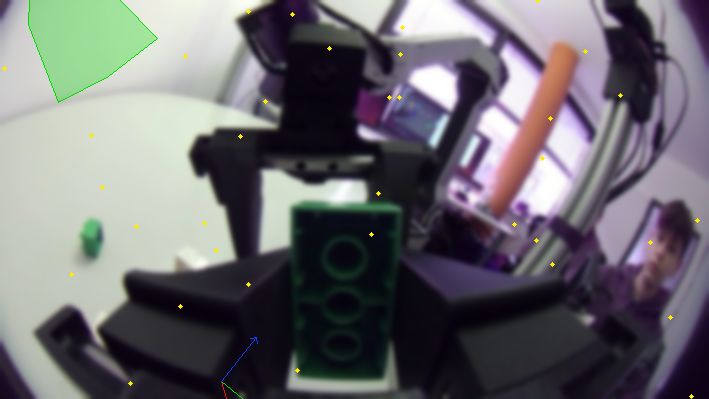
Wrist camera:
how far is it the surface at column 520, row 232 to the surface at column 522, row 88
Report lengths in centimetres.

Around 169.0 centimeters, point to point.

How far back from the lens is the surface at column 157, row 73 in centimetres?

That's 68.7 centimeters.

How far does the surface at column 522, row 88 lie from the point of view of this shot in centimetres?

Looks like 212.1 centimeters.

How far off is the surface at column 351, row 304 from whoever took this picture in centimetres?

8.3 centimeters from the camera.

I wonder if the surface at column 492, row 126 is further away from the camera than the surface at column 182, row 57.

yes

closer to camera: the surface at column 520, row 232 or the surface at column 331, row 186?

It looks like the surface at column 331, row 186 is nearer.

